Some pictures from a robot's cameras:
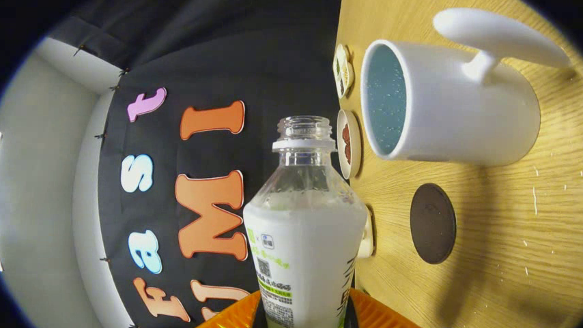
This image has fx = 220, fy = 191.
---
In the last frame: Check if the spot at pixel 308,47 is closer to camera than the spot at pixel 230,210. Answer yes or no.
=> no
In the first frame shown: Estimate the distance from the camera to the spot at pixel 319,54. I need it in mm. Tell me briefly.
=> It's 845 millimetres away.
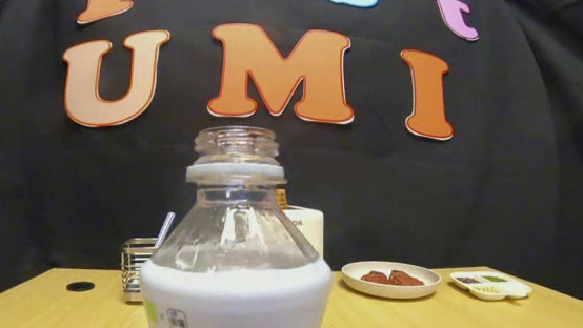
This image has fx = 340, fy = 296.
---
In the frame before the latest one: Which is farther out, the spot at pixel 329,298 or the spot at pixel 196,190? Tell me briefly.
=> The spot at pixel 196,190.
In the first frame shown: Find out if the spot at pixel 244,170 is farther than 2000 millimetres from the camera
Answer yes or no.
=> no
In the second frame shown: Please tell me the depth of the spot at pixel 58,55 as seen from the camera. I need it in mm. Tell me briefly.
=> About 726 millimetres from the camera.
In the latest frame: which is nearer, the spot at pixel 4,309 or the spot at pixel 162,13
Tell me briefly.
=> Looks like the spot at pixel 4,309.
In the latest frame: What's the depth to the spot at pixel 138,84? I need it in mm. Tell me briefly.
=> The spot at pixel 138,84 sits about 737 millimetres away.
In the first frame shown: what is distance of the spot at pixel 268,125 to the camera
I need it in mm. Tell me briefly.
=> I'd say 782 millimetres.
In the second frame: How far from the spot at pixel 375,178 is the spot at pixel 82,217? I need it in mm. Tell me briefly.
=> Roughly 677 millimetres in a straight line.
